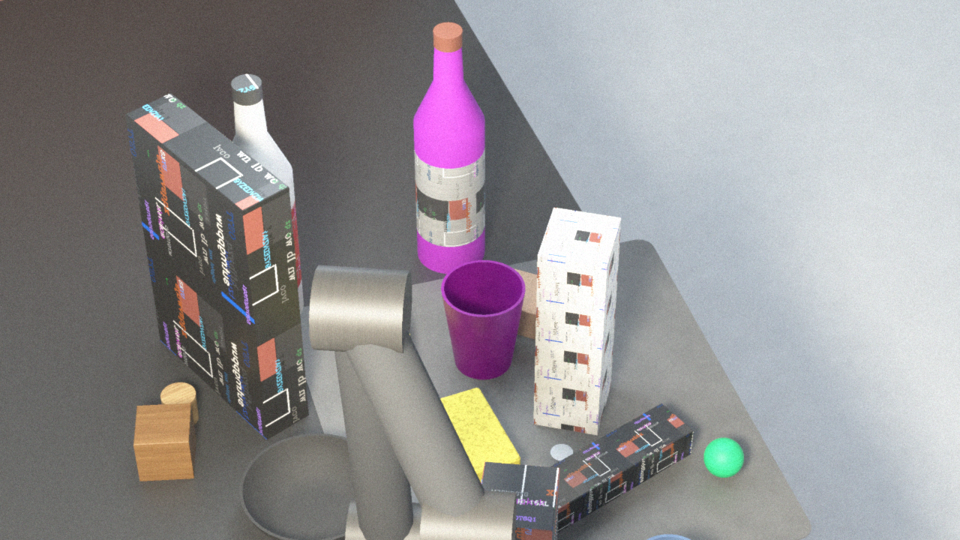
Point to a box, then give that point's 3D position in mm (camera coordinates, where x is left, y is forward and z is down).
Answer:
(619, 463), at (-137, 1882, 189)

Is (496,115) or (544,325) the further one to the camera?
(496,115)

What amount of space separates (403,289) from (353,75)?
1119 mm

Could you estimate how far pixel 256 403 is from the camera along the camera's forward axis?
1.93 metres

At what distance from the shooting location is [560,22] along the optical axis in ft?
11.89

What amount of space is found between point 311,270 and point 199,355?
206mm

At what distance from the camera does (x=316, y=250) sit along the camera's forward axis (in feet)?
7.14

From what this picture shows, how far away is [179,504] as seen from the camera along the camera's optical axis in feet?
6.21

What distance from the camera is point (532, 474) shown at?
163.3 cm

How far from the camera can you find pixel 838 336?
2.98 meters

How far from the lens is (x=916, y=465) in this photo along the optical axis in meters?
2.78

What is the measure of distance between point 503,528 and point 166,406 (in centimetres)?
64.2

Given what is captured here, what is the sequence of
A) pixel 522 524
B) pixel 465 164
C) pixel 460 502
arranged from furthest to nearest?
pixel 465 164
pixel 522 524
pixel 460 502

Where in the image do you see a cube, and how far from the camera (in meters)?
(165, 442), 1.881 meters

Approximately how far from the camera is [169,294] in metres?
1.98

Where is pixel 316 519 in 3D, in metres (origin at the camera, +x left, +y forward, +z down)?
(0.159, 1.870, 0.242)

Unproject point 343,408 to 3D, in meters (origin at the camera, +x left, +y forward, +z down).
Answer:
(0.103, 1.457, 0.105)

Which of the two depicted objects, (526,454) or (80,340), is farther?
(80,340)

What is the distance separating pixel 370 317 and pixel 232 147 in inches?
20.85
